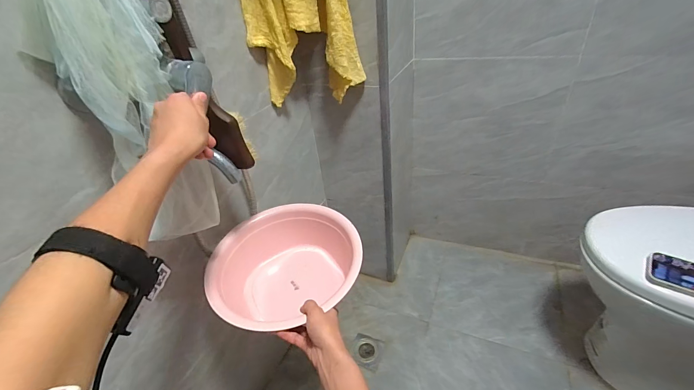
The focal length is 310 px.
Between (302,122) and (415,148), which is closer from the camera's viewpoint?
(302,122)

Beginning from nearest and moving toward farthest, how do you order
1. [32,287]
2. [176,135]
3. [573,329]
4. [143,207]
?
1. [32,287]
2. [143,207]
3. [176,135]
4. [573,329]

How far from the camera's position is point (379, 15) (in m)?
0.70

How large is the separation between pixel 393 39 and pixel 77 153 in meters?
0.67

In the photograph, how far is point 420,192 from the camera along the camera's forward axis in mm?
1240

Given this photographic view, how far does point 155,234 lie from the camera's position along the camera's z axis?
1.513ft

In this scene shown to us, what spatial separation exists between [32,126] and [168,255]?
27.7cm

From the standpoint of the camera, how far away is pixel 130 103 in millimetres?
393

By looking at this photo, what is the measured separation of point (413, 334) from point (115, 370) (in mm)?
789

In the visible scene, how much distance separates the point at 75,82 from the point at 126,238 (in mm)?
230

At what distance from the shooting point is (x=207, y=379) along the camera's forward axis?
0.69 meters

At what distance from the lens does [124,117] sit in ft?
1.28

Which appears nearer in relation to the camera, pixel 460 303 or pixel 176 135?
pixel 176 135

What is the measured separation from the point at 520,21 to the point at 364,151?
20.77 inches

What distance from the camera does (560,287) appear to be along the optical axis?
1066 mm

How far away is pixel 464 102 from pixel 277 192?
0.64 metres

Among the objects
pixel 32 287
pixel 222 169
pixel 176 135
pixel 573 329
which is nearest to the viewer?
pixel 32 287

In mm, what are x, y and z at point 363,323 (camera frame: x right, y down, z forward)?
(53, 424, 1039)

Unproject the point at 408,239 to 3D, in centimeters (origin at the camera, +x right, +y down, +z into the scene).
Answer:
(26.1, 19.1, 133.7)

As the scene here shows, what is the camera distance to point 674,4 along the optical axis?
2.365ft

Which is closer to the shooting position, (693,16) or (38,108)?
(38,108)

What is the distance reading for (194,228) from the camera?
506 mm

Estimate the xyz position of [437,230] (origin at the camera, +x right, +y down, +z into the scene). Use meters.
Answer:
(0.378, 0.150, 1.311)
